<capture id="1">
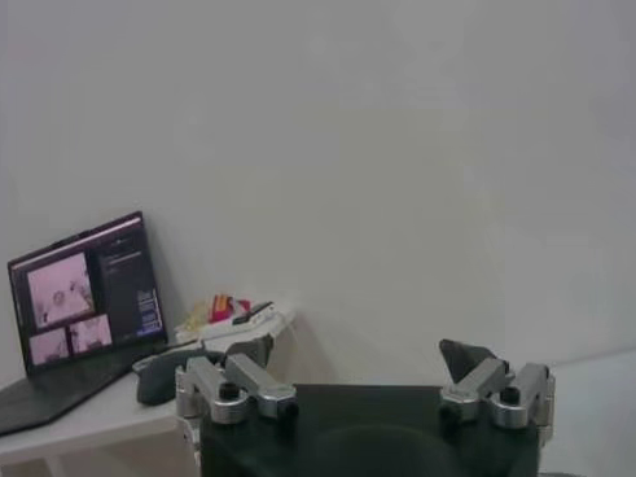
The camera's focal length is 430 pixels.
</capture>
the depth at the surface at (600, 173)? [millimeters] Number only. 589
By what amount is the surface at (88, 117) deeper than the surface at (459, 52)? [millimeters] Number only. 216
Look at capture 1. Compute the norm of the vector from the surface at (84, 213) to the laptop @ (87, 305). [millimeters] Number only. 183
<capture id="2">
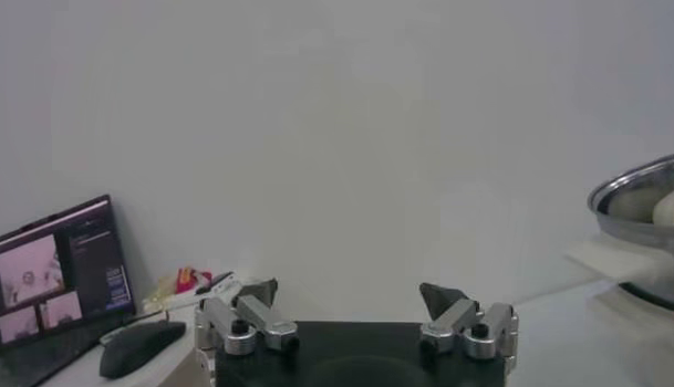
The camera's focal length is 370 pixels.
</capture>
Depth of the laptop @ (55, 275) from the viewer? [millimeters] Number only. 766
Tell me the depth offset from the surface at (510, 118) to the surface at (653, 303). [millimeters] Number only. -324
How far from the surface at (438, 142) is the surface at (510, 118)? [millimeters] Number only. 126
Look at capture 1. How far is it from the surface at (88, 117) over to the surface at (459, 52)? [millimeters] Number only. 687
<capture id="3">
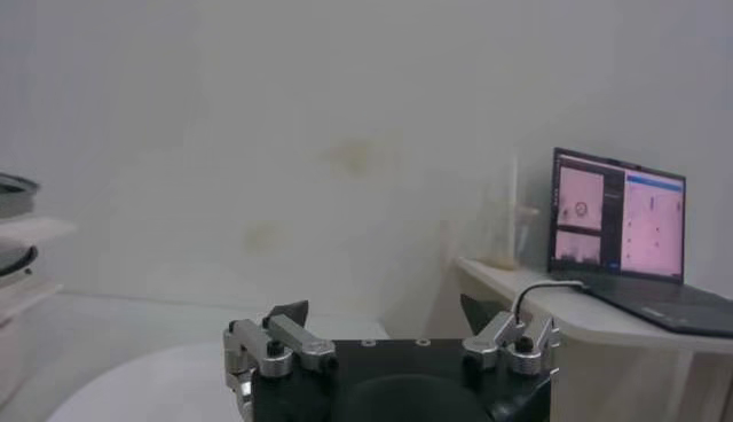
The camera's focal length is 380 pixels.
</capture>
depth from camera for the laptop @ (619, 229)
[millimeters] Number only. 816
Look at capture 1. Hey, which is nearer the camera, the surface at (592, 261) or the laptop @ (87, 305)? surface at (592, 261)
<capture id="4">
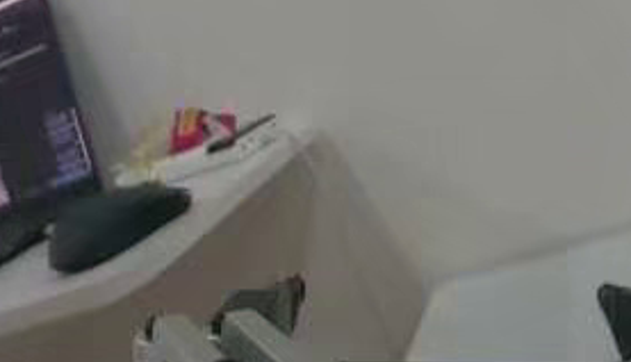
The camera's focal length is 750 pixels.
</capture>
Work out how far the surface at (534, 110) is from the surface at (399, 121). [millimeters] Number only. 138
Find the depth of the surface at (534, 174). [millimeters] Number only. 730
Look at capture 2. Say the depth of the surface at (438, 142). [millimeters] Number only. 651
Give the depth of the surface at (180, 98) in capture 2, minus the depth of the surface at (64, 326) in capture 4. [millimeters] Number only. -300
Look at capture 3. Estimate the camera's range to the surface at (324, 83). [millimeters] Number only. 721
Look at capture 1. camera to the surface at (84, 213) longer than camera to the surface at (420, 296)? yes
